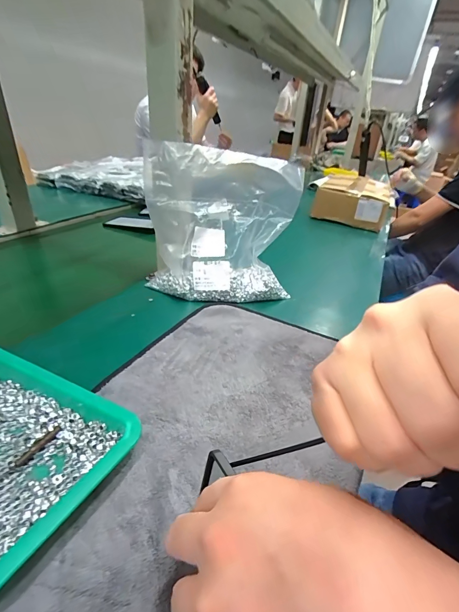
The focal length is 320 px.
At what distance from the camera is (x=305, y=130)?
8.443 ft

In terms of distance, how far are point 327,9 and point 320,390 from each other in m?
2.478

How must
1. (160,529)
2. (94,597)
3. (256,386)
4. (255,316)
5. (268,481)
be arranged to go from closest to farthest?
(268,481), (94,597), (160,529), (256,386), (255,316)

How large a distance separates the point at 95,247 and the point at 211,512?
0.580m

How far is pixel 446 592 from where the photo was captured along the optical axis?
87 mm

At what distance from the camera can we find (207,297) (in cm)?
45.7

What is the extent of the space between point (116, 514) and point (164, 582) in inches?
2.09

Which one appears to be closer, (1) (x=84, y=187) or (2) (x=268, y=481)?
(2) (x=268, y=481)

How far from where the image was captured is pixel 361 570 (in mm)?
95

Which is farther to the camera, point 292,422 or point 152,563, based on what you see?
point 292,422

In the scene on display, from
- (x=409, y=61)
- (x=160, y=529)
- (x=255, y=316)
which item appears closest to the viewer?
(x=160, y=529)

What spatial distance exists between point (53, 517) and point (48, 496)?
27 millimetres

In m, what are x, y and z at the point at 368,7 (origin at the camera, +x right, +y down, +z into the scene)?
(0.791, -1.671, 1.936)

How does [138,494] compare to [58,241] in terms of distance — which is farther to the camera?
[58,241]

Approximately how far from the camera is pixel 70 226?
2.318 ft

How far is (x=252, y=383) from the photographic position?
323mm

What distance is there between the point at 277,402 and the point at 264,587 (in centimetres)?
20.7

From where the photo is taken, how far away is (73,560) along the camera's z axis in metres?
0.182

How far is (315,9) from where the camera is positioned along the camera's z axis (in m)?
1.947

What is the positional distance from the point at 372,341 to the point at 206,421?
0.622 feet

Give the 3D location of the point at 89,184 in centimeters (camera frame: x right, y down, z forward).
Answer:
(-36.2, -31.3, 90.3)

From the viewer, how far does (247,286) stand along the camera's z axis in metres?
0.469

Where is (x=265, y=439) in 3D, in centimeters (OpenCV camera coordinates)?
(3.1, 11.4, 26.7)
